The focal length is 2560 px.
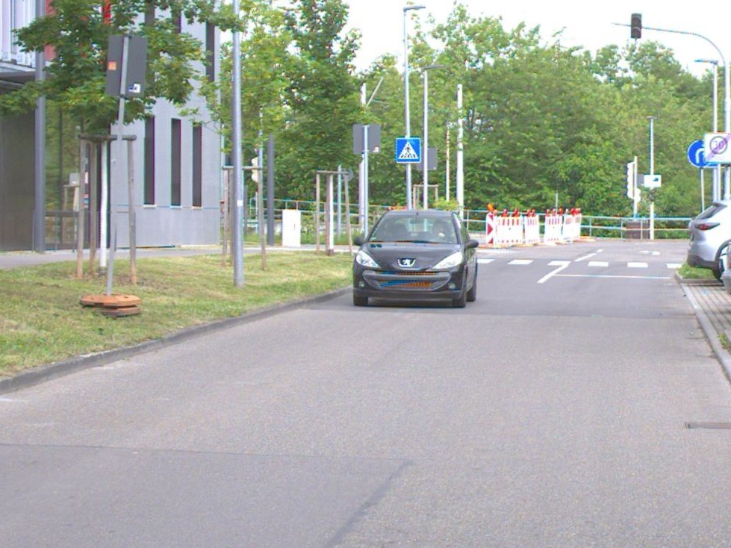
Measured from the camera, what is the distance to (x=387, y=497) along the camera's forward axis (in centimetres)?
1363

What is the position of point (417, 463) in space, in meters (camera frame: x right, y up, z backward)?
(0.31, -1.13, -15.37)

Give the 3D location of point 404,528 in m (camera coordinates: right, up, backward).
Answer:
(0.19, -1.22, -12.39)

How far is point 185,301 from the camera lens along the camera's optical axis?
32388mm

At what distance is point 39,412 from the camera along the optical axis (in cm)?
1811

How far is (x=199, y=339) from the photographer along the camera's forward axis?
2626cm

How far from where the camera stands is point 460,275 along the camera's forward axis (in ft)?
122

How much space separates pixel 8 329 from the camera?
2291 cm

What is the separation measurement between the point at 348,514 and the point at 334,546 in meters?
1.13

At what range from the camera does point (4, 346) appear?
21.5 m

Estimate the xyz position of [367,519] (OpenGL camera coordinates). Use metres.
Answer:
(0.01, -1.20, -12.61)

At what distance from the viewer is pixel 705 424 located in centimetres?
1872

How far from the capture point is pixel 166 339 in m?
25.3
